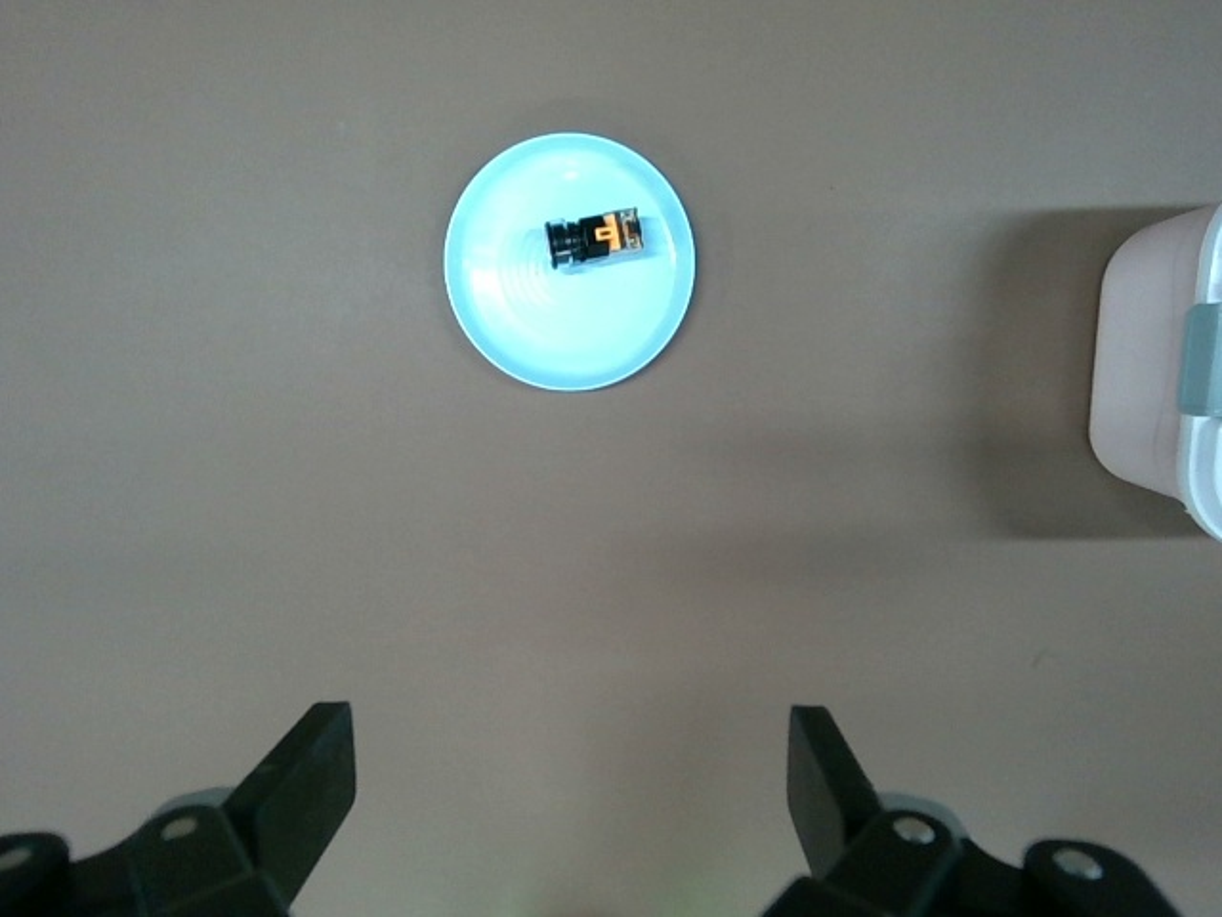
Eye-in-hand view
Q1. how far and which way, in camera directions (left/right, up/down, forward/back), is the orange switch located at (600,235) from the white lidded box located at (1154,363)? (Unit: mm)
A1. left by 370, up by 95, forward by 34

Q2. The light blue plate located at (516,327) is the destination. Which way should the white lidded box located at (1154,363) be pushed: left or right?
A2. left

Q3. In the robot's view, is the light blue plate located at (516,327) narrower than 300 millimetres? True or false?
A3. True.

